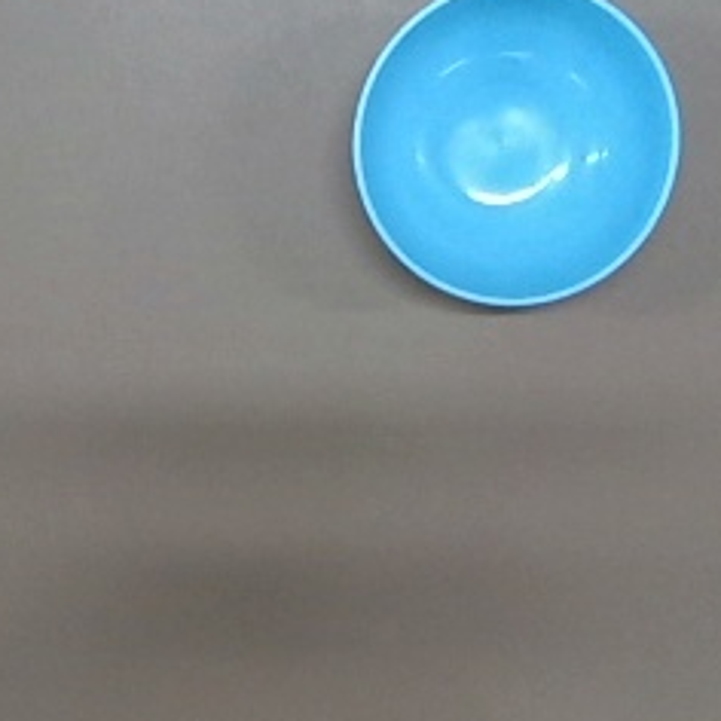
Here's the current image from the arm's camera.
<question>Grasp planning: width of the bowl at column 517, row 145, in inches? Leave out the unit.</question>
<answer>5.4</answer>
